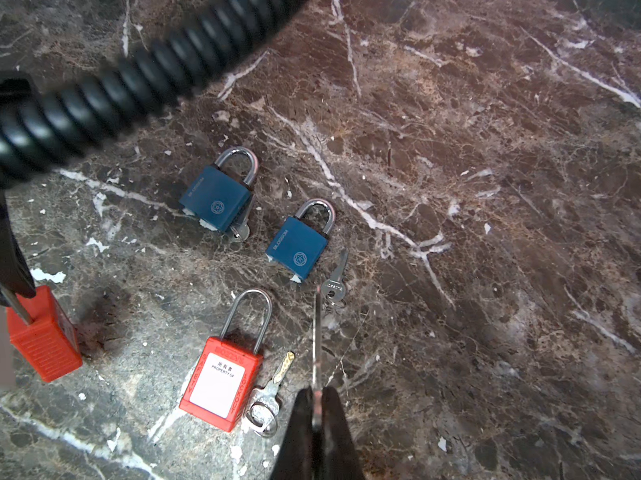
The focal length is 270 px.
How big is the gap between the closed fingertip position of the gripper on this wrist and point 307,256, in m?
0.12

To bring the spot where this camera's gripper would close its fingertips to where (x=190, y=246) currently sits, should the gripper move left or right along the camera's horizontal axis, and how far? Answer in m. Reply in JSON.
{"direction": "left", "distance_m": 0.105}

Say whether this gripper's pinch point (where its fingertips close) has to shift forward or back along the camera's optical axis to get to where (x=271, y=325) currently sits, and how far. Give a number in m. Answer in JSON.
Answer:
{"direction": "forward", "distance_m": 0.114}

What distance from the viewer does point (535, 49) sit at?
0.932 ft

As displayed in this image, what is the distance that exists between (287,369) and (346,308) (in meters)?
0.06

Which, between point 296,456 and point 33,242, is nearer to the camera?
point 296,456

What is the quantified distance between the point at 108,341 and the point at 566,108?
44.1cm

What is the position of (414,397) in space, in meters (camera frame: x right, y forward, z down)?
(0.068, 0.195, 0.107)

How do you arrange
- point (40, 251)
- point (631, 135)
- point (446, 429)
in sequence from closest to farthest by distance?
point (446, 429) < point (40, 251) < point (631, 135)

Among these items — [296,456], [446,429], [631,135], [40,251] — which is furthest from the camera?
[631,135]

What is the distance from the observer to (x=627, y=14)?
297 millimetres

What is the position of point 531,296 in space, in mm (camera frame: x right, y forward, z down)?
(165, 216, 42)

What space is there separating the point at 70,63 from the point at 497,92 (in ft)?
1.40

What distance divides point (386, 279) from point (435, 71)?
0.669ft

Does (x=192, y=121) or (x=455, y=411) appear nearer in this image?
(x=455, y=411)

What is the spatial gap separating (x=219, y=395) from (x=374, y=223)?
166 mm

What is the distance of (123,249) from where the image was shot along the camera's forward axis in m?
0.22

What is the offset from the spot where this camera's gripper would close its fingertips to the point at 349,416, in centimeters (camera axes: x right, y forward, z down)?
(2.4, 9.8, 6.5)

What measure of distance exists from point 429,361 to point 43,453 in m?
0.28

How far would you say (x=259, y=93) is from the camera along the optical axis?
266 mm

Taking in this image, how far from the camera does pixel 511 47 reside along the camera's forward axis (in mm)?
285

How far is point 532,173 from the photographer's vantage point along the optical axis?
0.25 meters

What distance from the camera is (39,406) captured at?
7.41 inches

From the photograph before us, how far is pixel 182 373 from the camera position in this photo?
7.72 inches

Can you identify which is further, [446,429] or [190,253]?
[190,253]

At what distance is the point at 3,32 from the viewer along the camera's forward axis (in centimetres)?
28.4

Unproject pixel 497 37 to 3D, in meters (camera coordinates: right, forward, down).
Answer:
(0.182, 0.288, -0.195)
